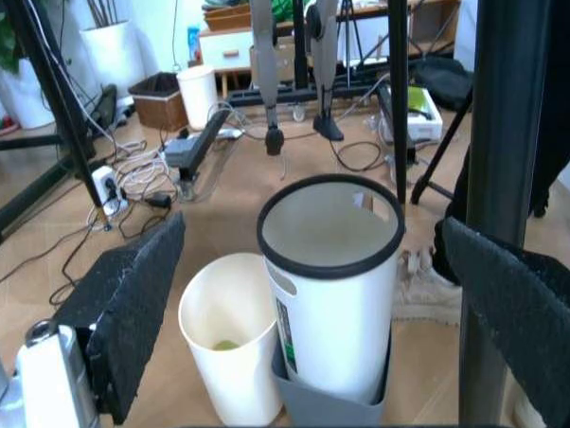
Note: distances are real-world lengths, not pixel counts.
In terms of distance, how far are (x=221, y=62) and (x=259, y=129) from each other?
0.627 metres

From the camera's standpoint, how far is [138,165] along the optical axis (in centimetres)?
179.3

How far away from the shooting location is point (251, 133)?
6.252ft

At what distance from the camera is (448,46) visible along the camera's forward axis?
204.9 centimetres

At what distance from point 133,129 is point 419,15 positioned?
6.756 ft

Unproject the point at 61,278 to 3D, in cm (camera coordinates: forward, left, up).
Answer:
(116.4, 86.3, -18.7)

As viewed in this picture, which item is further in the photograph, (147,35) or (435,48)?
(147,35)

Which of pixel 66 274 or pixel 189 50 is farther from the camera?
pixel 189 50

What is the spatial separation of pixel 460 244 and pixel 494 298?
0.75 inches

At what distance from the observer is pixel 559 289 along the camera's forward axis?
8.2 centimetres

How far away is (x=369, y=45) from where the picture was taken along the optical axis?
85.89 inches

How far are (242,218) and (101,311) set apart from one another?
4.060 ft

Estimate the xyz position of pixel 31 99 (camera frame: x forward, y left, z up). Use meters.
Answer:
(2.474, 2.065, 0.697)

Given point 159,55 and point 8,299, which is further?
point 159,55

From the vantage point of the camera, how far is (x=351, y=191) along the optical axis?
56.2cm

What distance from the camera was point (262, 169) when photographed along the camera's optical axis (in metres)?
1.586

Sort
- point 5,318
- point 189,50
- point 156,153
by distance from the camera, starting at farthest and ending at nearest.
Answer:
point 189,50
point 156,153
point 5,318

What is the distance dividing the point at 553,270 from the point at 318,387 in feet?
1.507

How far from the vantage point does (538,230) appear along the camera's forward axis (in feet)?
3.407

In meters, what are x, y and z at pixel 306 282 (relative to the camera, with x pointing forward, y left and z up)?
(0.408, -0.029, -0.068)

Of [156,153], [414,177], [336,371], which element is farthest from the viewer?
[156,153]

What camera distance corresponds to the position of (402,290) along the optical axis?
837 millimetres

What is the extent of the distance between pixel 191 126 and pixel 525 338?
2133 mm
